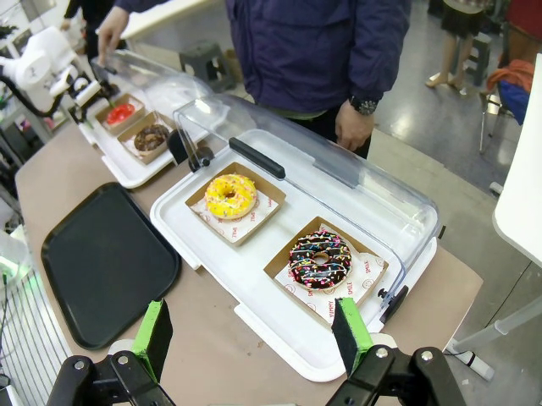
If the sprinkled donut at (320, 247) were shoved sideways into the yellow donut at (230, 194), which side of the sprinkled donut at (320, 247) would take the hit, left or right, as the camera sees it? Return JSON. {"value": "left"}
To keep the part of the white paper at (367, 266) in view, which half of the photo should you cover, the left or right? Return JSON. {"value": "left"}
